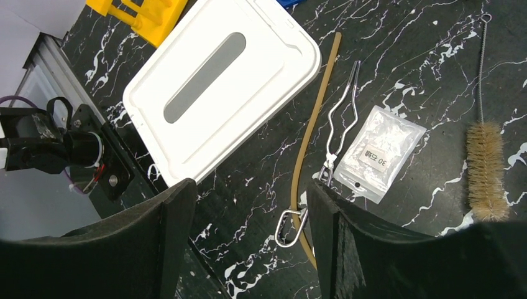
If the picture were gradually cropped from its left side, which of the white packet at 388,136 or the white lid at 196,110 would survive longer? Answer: the white packet
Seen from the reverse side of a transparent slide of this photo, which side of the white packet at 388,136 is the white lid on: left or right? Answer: right
